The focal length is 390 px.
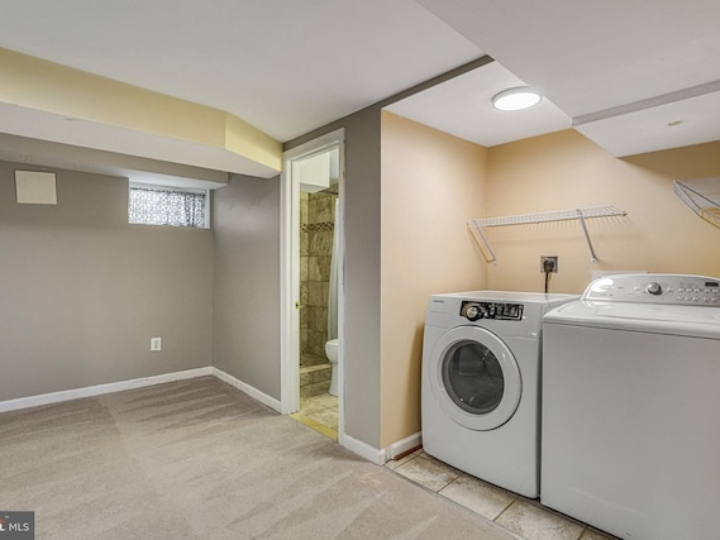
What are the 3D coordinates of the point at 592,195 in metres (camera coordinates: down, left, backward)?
(-0.45, -1.42, -2.39)

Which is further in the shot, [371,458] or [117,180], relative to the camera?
[117,180]

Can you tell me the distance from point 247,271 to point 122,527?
205 cm

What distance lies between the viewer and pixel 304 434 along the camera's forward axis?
102 inches

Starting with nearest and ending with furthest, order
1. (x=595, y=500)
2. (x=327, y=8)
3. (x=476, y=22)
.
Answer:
1. (x=476, y=22)
2. (x=327, y=8)
3. (x=595, y=500)

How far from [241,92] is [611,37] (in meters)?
1.66

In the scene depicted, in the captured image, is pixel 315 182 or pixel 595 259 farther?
pixel 315 182

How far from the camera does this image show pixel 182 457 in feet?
7.36

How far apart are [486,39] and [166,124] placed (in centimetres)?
169

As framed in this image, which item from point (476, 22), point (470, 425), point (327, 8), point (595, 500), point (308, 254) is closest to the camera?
point (476, 22)

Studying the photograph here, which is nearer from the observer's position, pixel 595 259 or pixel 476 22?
pixel 476 22

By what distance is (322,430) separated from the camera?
2662 mm

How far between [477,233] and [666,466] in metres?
1.72

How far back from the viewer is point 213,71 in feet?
5.94

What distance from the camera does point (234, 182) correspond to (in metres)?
3.60

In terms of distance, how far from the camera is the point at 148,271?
3.56 meters

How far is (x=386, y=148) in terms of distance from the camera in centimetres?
220

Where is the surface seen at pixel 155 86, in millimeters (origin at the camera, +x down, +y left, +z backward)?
(-943, 1056, -1969)

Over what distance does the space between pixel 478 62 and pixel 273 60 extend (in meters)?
0.91

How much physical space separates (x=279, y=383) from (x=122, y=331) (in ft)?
5.27

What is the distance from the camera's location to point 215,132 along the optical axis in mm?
2273

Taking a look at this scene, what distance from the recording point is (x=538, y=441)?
6.02 feet

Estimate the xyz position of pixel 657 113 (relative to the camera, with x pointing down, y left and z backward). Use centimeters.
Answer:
(-67, -126, -168)
